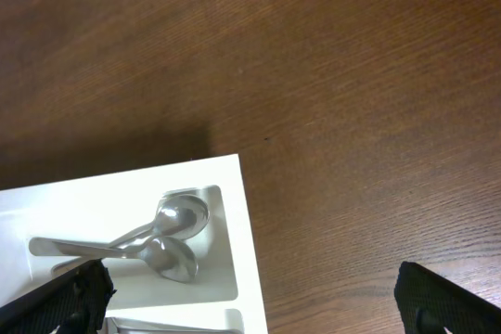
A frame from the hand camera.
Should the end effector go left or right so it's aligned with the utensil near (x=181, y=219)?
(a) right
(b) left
(b)
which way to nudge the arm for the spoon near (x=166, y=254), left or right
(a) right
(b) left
(b)
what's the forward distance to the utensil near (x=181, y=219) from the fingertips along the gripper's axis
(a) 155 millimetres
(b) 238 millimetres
(a)
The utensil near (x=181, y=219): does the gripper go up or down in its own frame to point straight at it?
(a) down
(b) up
(a)
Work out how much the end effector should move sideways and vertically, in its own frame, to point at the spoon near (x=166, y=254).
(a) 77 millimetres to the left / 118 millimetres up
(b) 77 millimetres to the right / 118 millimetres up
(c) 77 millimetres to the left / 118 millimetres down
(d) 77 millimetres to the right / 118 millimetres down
(c)
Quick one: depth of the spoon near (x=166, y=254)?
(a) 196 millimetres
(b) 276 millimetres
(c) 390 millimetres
(b)
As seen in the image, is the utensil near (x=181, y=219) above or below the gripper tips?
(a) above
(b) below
(a)
